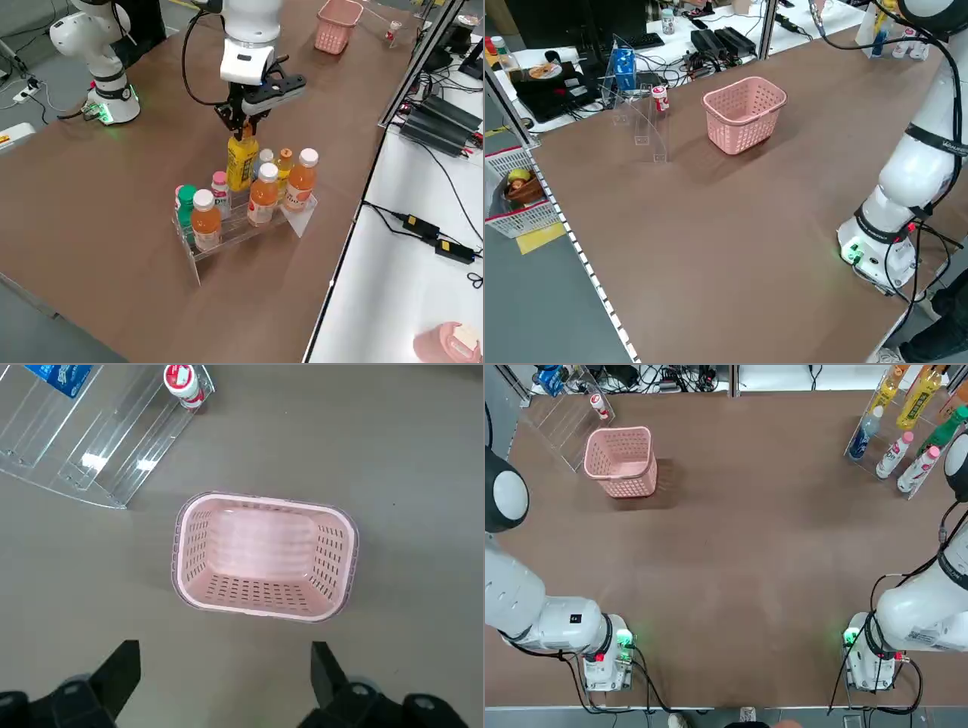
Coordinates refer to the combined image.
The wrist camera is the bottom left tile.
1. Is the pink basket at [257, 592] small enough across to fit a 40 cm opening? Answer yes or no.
Yes
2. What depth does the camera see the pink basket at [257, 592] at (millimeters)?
591 mm
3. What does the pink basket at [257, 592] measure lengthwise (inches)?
11.9 in
